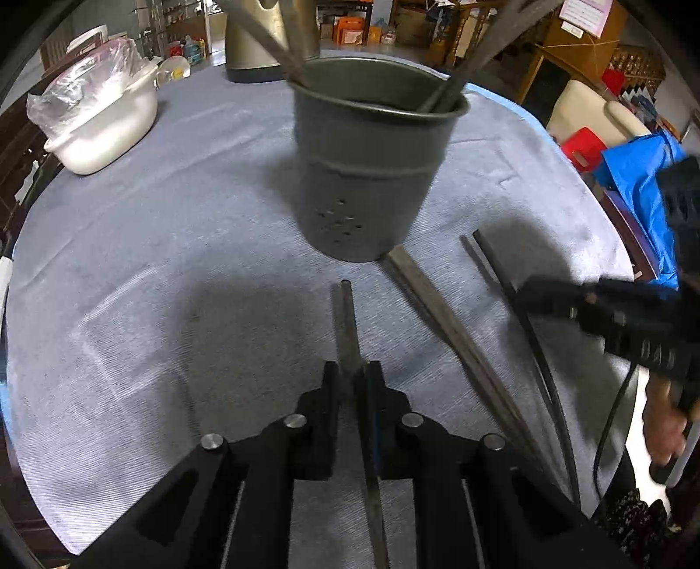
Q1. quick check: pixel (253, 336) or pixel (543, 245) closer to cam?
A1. pixel (253, 336)

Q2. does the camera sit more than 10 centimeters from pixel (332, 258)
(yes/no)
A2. yes

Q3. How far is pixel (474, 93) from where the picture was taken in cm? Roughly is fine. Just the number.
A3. 32

